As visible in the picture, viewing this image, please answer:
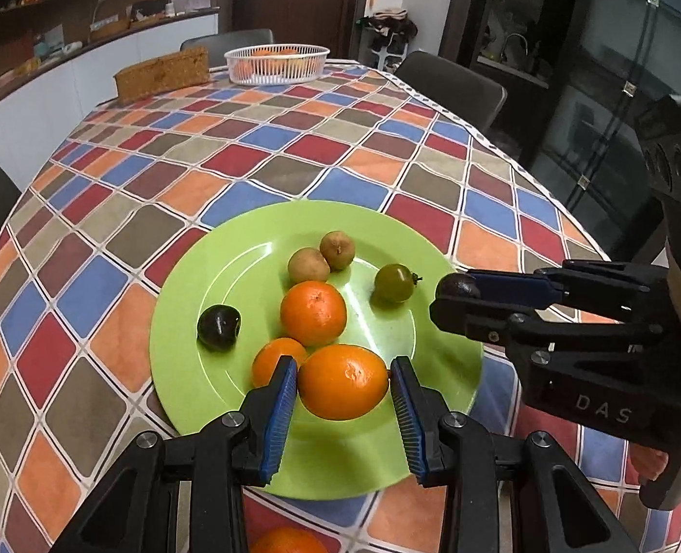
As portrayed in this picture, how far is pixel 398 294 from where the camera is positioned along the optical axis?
200 millimetres

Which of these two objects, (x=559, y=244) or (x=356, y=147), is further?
(x=356, y=147)

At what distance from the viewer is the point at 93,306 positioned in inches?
7.24

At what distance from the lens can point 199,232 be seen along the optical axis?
245 mm

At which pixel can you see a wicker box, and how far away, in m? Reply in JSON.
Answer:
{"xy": [163, 73], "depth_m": 0.513}

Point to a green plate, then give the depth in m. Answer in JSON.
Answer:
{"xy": [231, 269], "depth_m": 0.208}

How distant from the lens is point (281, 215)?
239 mm

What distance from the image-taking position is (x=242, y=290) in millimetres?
203

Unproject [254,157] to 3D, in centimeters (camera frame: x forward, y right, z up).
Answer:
(33.4, -10.5, 14.5)

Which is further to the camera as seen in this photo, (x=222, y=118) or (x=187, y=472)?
(x=222, y=118)

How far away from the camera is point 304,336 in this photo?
0.17m

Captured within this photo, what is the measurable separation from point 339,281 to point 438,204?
0.16 meters

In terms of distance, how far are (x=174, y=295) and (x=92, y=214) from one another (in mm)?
210

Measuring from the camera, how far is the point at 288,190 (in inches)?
11.54

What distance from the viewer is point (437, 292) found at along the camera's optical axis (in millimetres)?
148

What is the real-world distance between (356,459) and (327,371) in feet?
0.21

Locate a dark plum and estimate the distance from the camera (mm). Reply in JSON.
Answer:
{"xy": [218, 327], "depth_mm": 162}

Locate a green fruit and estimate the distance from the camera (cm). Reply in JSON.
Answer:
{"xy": [394, 282], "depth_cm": 19.8}

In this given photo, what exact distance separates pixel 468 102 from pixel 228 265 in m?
0.59

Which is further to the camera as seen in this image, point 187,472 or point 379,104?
point 379,104

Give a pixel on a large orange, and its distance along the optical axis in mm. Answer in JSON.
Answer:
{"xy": [342, 382], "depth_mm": 105}

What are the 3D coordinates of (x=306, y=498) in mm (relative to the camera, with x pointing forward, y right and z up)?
(113, -17, -106)
